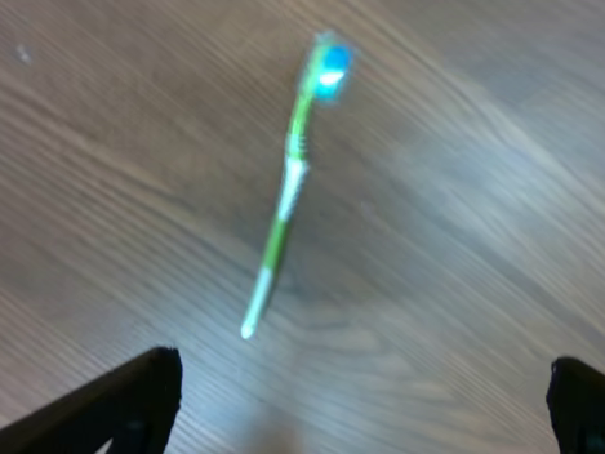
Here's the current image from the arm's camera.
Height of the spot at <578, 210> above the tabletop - 0.0 centimeters
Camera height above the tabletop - 26.5 centimeters
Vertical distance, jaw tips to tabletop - 17.5 centimeters
